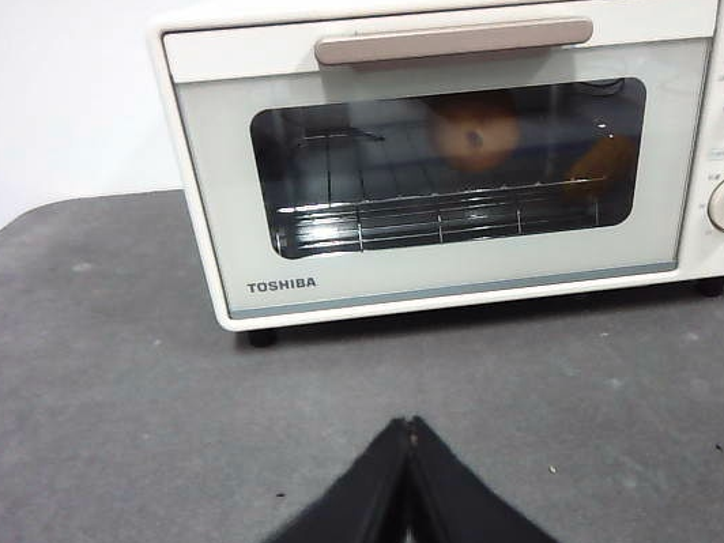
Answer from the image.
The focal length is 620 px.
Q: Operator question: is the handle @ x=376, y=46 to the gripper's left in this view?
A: Yes
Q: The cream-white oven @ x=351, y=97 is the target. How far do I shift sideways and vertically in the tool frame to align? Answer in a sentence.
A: Aligning the claw with the cream-white oven @ x=351, y=97 in the end effector's frame takes 3.0 centimeters to the left and 6.3 centimeters up.
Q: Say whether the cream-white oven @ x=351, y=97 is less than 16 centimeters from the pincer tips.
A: No
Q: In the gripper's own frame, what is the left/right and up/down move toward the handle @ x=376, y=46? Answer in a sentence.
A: In the gripper's frame, pointing the fingers straight at the handle @ x=376, y=46 calls for a shift of 1.5 centimeters to the left and 8.6 centimeters up.
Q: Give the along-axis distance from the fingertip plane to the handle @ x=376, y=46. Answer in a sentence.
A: In the gripper's forward direction, the gap from the tips to the handle @ x=376, y=46 measures 21.3 centimeters.
